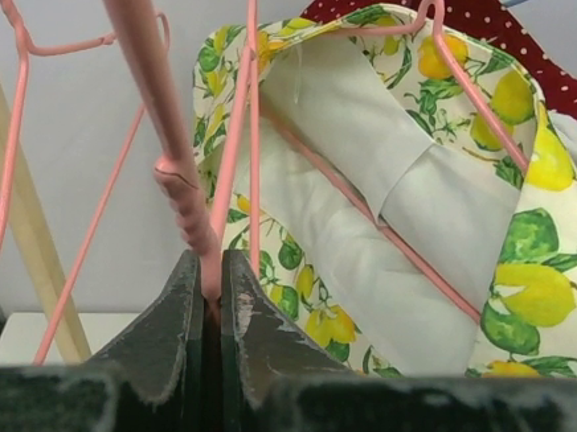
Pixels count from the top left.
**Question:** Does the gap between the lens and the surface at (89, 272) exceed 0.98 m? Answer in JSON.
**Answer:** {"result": false}

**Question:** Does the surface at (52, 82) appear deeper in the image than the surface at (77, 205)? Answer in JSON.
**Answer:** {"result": false}

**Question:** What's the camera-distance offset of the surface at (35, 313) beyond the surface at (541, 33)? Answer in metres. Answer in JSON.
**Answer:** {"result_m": 0.209}

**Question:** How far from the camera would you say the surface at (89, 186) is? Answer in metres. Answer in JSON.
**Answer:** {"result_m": 0.587}

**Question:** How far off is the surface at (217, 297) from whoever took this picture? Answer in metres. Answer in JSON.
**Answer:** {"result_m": 0.112}

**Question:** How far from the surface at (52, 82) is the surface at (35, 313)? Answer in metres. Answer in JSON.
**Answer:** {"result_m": 0.343}

